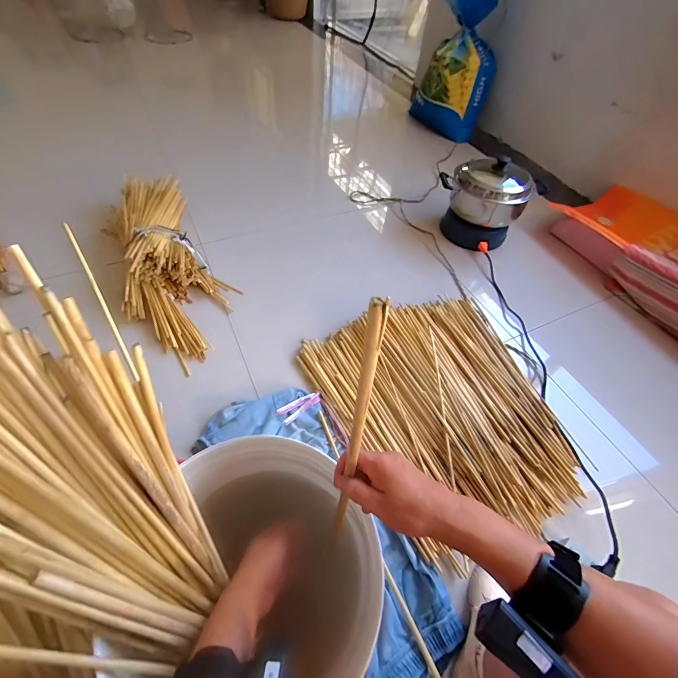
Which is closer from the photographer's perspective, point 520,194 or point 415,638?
point 415,638

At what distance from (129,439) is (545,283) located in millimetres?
1660

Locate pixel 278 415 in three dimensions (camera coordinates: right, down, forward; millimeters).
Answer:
(-153, 194, 850)

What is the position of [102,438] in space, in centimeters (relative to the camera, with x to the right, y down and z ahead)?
(-24.9, 10.5, 35.5)

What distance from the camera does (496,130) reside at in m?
2.158

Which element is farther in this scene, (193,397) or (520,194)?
(520,194)

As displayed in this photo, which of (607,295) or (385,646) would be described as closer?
(385,646)

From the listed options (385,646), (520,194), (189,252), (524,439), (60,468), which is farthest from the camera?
(520,194)

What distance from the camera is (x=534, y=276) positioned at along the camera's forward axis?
1.515 m

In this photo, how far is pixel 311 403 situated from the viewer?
88.4cm

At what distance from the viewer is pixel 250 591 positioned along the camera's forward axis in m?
0.376

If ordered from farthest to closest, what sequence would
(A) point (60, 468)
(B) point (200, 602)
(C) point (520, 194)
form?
(C) point (520, 194), (B) point (200, 602), (A) point (60, 468)

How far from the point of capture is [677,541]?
814 mm

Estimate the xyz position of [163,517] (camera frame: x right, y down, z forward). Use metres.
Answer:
(-0.198, 0.201, 0.379)

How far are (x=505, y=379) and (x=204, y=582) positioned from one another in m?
0.852

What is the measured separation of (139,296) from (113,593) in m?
0.823

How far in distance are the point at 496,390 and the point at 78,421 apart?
0.899m

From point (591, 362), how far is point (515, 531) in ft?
5.780

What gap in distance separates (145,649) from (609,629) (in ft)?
1.390

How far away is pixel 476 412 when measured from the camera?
84.5 cm

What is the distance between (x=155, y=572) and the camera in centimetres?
36.8

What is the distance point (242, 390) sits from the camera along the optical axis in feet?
2.961

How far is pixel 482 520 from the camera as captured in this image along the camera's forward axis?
0.301 metres
